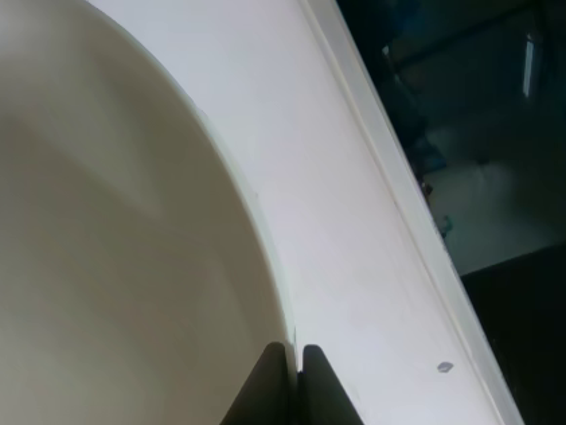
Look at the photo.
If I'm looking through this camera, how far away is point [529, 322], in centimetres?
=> 119.1
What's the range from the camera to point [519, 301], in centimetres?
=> 121.9
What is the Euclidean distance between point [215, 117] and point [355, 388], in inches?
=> 15.8
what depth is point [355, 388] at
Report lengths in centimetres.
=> 59.5
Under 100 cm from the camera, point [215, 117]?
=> yes
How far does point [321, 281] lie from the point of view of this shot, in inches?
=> 21.1
